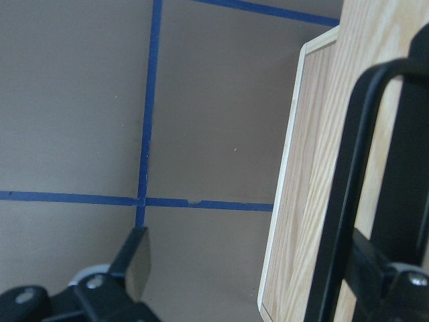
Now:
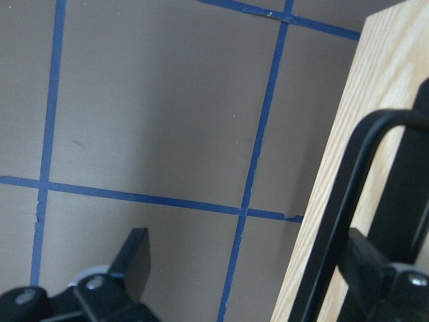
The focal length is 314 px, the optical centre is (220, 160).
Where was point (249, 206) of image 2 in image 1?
[147, 195]
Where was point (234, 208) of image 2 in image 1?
[130, 198]
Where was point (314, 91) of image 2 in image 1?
[201, 65]
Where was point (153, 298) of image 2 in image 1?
hidden
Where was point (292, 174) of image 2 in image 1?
[190, 156]
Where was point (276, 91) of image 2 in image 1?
[159, 68]
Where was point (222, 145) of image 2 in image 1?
[106, 130]
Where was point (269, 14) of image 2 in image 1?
out of view
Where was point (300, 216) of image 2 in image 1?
[206, 201]
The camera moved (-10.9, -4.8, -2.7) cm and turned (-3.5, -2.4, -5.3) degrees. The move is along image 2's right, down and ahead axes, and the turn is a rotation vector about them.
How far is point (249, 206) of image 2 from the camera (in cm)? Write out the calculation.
Match in image 1: (147, 195)
Lens distortion: small
Corrected for the turn = (147, 195) rotated by (3.5, 2.4, 5.3) degrees = (159, 169)
Disparity in x = 159 - 249 = -90 px
Pixels from centre = 159 - 220 = -61 px
Depth = (focal length * move right - pixels from centre * move ahead) / disparity = (314 * (-10.9) - (-61) * (-2.7)) / (-90) = (-3422.6 - 164.7) / (-90) = -3587.3 / (-90) = 39.9 cm
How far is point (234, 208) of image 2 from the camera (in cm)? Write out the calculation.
Match in image 1: (130, 198)
Lens distortion: small
Corrected for the turn = (130, 198) rotated by (3.5, 2.4, 5.3) degrees = (142, 171)
Disparity in x = 142 - 234 = -92 px
Pixels from centre = 142 - 220 = -78 px
Depth = (focal length * move right - pixels from centre * move ahead) / disparity = (314 * (-10.9) - (-78) * (-2.7)) / (-92) = (-3422.6 - 210.6) / (-92) = -3633.2 / (-92) = 39.5 cm
